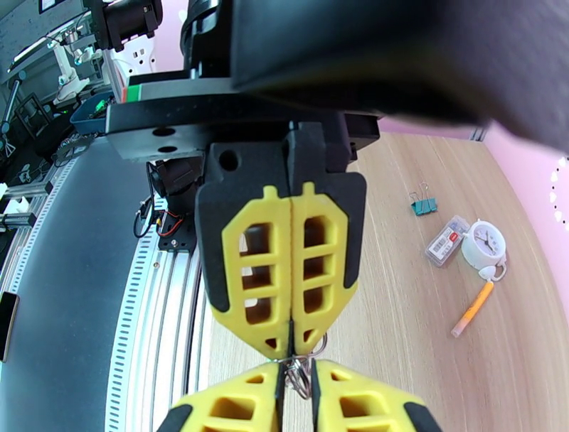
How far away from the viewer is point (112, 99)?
781 millimetres

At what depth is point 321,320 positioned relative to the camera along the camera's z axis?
100 mm

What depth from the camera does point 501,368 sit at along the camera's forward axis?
1.161ft

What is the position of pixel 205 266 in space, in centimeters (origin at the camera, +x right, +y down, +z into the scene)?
(-2.5, 1.2, 8.1)

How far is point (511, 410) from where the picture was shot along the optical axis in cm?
30.2

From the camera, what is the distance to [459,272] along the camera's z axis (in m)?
0.47

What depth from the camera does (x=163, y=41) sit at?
22.46 inches

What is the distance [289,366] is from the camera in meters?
0.10

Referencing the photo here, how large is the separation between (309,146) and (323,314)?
5.6 cm

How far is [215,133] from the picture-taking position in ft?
0.26

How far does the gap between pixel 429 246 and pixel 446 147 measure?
363mm

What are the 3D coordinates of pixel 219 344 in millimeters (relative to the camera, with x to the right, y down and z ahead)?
(-109, 173, 396)

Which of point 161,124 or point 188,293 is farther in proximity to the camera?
point 188,293

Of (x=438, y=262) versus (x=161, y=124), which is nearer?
(x=161, y=124)

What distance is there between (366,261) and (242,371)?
266 millimetres

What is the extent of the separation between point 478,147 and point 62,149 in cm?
125.2

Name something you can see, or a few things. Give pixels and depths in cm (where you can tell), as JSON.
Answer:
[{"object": "white clock", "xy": [484, 246], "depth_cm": 47.1}, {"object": "clear box", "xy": [447, 241]}, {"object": "keyring", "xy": [301, 372]}, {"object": "teal binder clip", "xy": [423, 206], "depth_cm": 55.3}, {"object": "orange pen", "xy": [473, 310], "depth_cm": 41.3}]

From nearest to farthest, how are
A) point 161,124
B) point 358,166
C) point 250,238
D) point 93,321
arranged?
point 161,124, point 250,238, point 93,321, point 358,166
